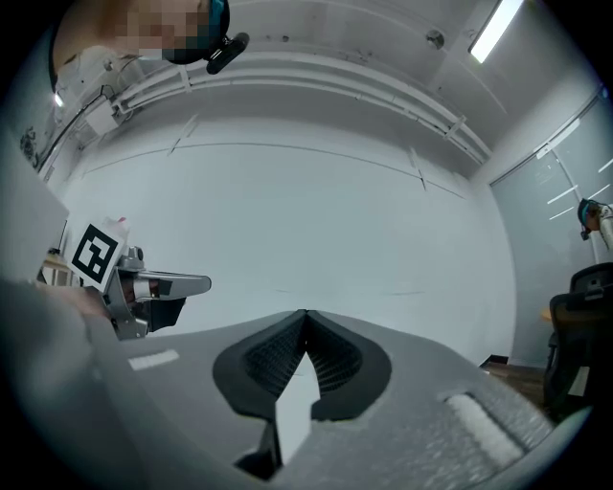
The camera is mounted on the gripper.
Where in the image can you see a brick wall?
Can't see any brick wall
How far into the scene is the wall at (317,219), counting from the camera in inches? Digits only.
35.0
